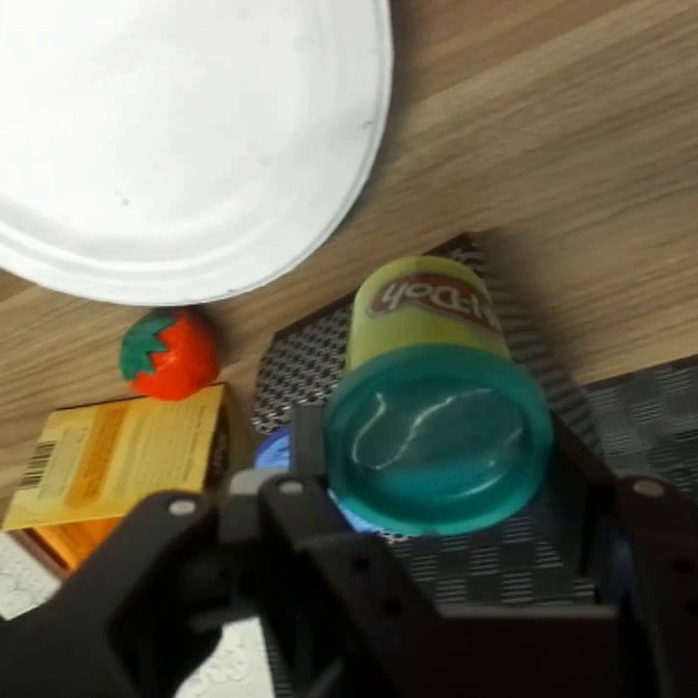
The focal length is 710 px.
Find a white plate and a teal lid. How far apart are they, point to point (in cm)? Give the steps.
White plate: at (126, 142), depth ~ 28.9 cm
Teal lid: at (441, 437), depth ~ 14.6 cm
Offset in the image plane ~ 14.3 cm
Depth offset = 28.9 - 14.6 = 14.3 cm
Distance = sqrt(offset in the image plane**2 + depth offset**2) = sqrt(14.3**2 + 14.3**2) = 20.2 cm
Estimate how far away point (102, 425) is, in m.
0.39
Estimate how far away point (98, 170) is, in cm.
29.9
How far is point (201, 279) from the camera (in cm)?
32.0
